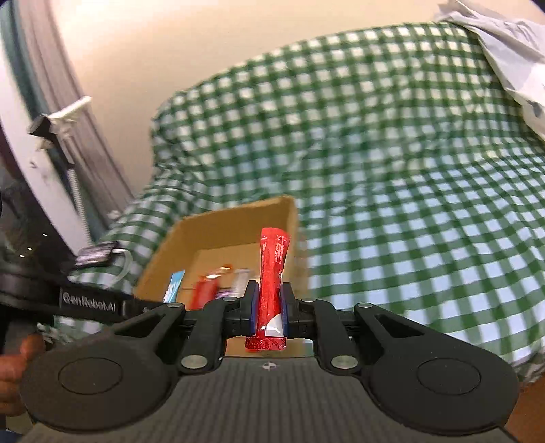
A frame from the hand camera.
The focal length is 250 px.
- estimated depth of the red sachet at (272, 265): 13.7 centimeters
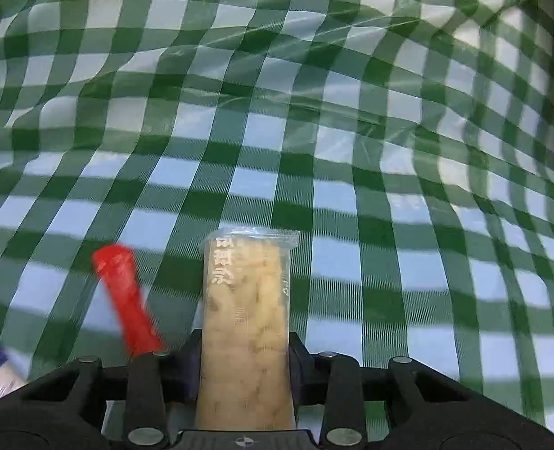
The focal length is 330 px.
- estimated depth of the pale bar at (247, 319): 12.5 centimeters
